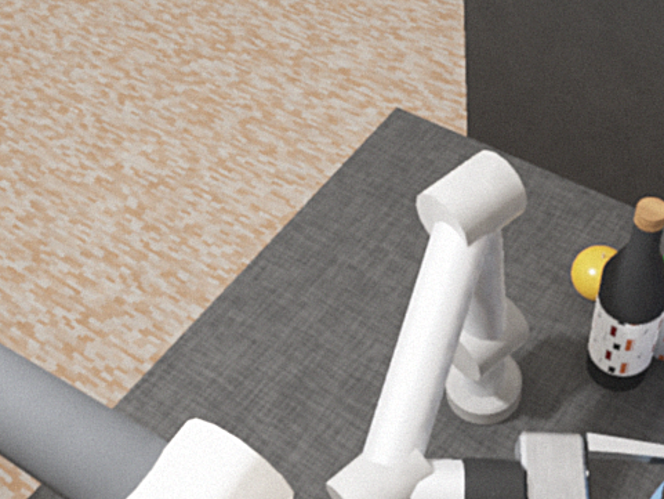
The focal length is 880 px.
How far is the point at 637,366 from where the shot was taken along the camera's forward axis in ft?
3.305

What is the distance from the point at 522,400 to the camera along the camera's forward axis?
3.494ft

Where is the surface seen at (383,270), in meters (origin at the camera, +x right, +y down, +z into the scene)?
(0.071, 0.029, 1.216)

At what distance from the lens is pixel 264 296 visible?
3.992 feet

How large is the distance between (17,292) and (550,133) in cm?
151.8

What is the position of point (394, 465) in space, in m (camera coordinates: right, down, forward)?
(0.055, 0.189, 0.773)

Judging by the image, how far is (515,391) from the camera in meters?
1.035

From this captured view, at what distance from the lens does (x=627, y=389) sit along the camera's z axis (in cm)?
104.7

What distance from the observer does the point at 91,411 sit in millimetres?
442

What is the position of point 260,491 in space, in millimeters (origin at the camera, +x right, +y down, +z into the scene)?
(-31, 106, 394)

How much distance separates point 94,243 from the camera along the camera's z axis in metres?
2.482

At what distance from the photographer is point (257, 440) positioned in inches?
42.75

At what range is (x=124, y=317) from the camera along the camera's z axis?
231.4 centimetres
